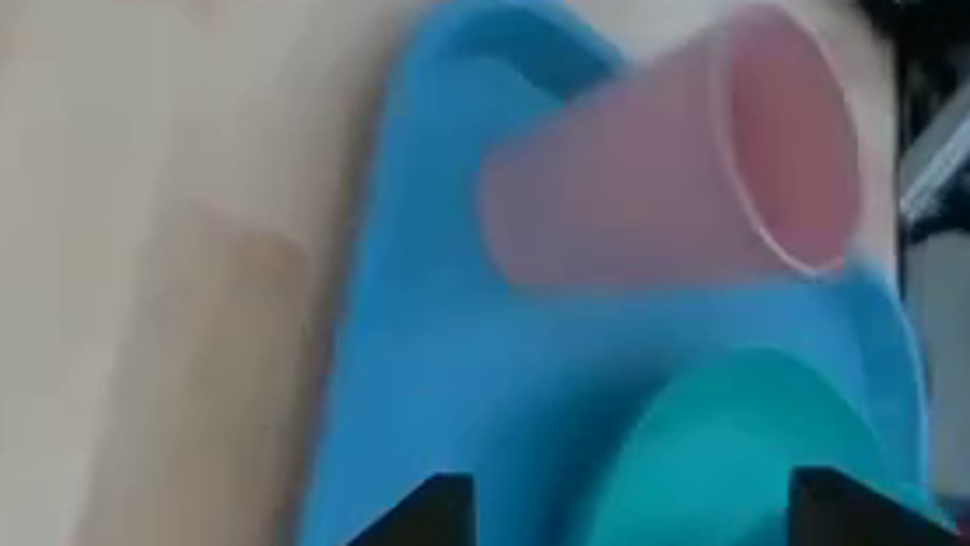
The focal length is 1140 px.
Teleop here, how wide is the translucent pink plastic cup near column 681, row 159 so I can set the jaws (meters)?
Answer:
0.068 meters.
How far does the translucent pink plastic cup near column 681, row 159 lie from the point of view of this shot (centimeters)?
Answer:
31.9 centimeters.
